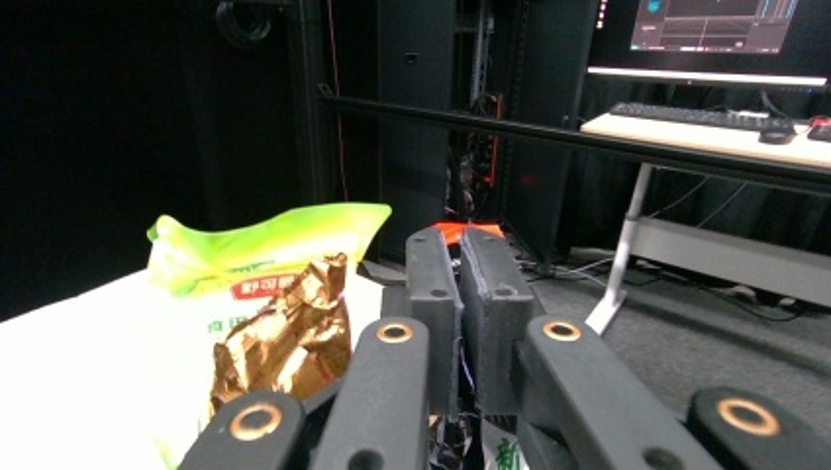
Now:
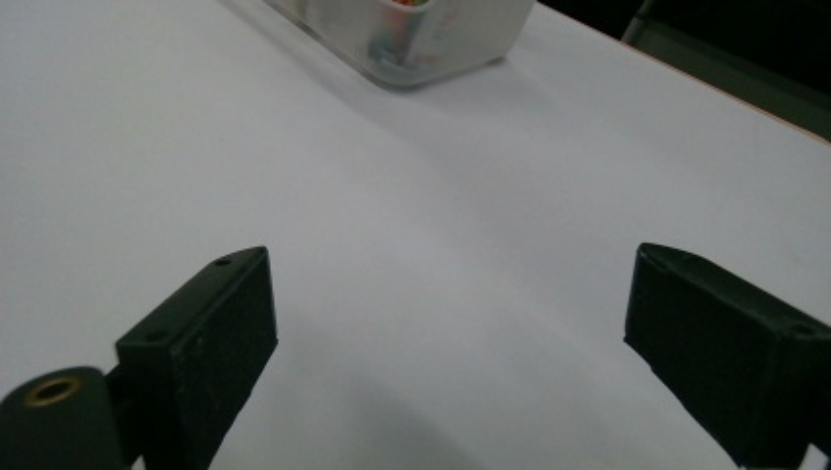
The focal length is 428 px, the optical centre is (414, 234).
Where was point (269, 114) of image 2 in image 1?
out of view
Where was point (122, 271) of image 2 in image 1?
out of view
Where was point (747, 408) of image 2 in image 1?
on the gripper
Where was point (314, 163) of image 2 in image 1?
out of view
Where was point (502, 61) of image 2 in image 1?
out of view
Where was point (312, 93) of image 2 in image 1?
out of view
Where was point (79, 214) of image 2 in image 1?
out of view
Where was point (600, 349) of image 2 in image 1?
out of view
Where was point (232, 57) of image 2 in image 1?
out of view
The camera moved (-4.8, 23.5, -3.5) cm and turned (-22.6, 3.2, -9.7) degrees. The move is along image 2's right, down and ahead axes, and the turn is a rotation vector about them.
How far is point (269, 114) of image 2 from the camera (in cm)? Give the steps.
Match in image 1: out of view, so can't triangulate
Estimated depth: about 22.0 cm
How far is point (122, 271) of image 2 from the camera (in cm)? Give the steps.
Match in image 1: out of view, so can't triangulate
Estimated depth: about 14.7 cm
